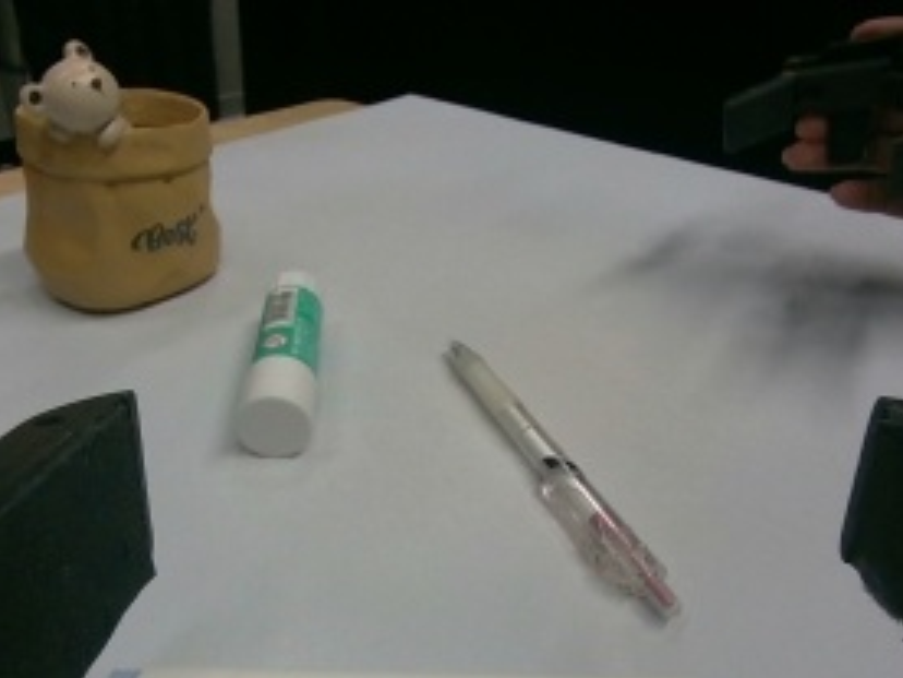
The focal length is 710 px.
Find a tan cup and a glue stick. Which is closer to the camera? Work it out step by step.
Tan cup: pixel (122, 230), depth ≈ 29.2 cm
Glue stick: pixel (276, 407), depth ≈ 23.2 cm
Comparison: 23.2 < 29.2
Answer: glue stick
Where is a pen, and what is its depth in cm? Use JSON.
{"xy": [610, 545], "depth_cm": 21.2}
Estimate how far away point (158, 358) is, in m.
0.28
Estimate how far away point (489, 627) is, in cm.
18.9
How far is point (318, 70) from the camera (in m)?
1.46
